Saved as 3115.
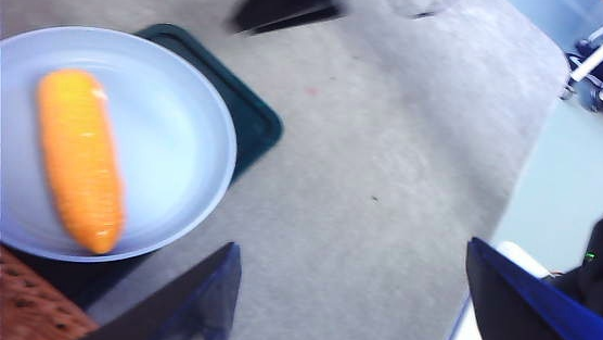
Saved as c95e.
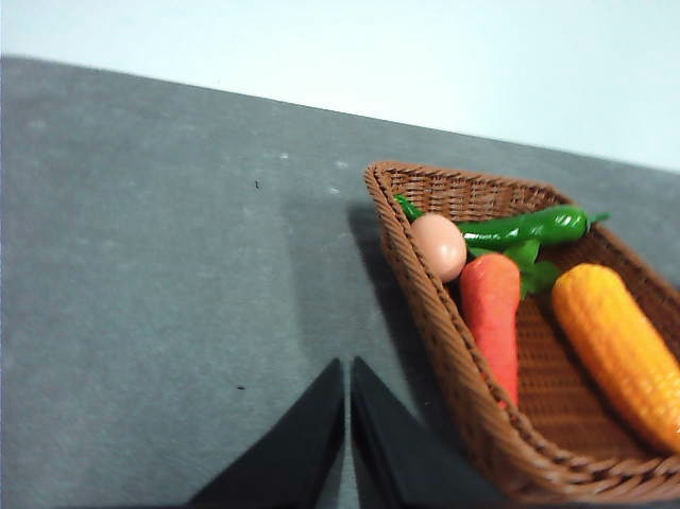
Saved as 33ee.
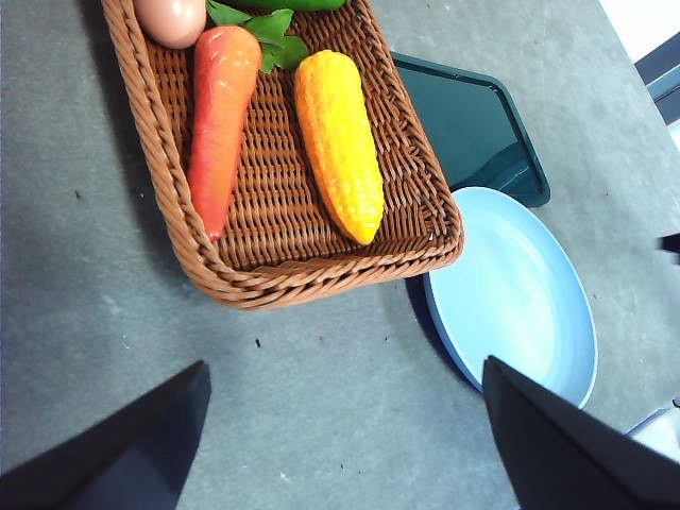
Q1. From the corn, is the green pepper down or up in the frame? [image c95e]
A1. up

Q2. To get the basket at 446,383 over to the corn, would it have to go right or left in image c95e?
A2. right

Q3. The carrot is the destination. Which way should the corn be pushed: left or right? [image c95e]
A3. left

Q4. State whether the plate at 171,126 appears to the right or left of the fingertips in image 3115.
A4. left

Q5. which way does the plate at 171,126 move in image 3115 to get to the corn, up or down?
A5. down

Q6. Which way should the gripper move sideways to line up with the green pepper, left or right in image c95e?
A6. right

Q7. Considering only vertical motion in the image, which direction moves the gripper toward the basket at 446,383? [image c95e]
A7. down

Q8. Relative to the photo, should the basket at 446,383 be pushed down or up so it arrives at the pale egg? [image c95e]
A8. up

